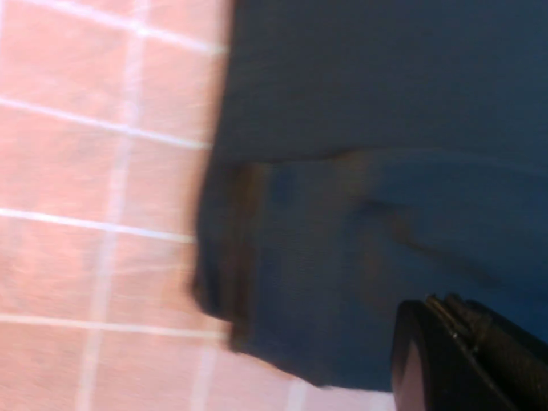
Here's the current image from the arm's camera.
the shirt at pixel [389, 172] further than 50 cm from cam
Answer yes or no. no
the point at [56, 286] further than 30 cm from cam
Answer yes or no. no
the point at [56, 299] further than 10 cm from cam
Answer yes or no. yes
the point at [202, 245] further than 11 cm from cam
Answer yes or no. yes
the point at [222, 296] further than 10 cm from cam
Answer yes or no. yes
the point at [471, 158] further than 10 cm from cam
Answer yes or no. yes
